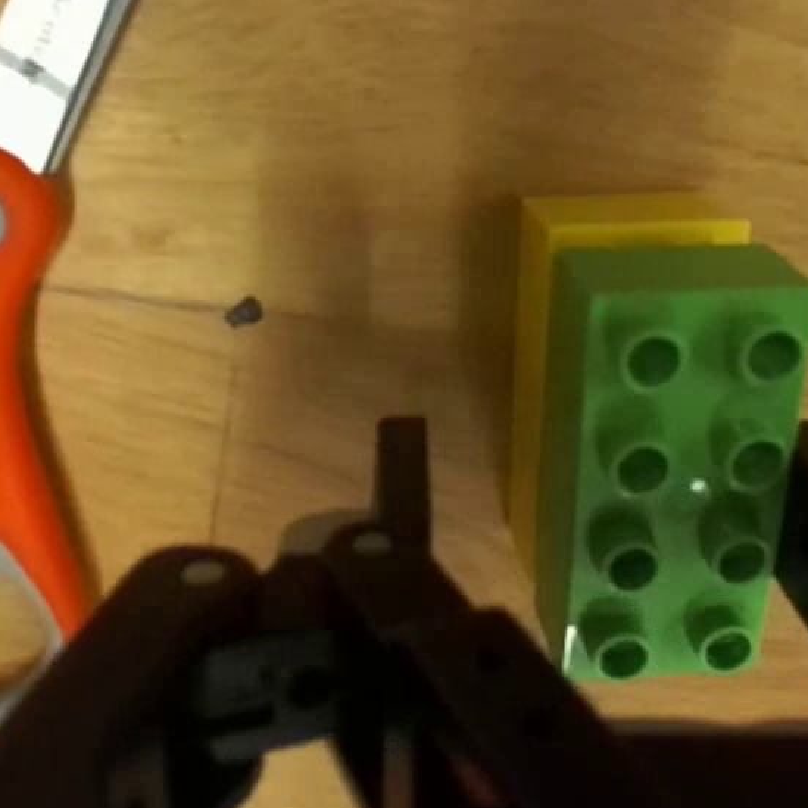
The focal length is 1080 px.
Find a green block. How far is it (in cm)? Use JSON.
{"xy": [683, 323], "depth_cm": 14.5}
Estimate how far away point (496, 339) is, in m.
0.190
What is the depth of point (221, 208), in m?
0.175
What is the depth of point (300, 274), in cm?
18.1
